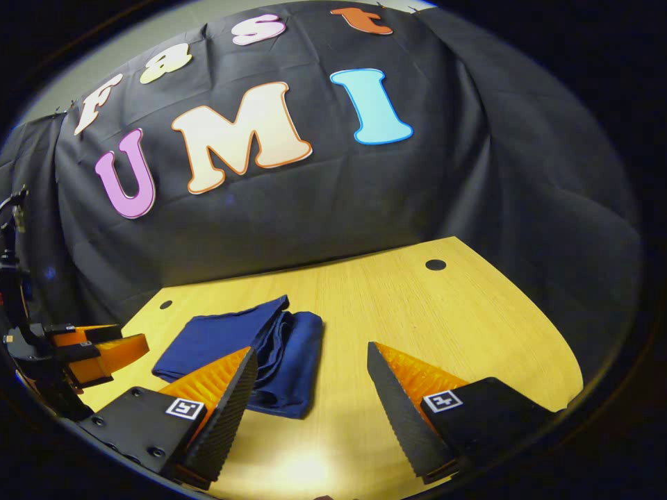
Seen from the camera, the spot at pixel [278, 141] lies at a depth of 51.4 cm.
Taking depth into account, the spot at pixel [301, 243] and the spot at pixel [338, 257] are 12.2 cm apart.
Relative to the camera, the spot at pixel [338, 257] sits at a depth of 66.6 cm.
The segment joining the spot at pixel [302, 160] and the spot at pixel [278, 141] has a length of 9.1 cm.
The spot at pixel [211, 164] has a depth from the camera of 50.9 cm.
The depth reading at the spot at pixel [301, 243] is 63.0 cm.
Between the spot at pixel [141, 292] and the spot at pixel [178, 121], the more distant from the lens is the spot at pixel [141, 292].
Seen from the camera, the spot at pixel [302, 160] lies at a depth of 53.8 cm.
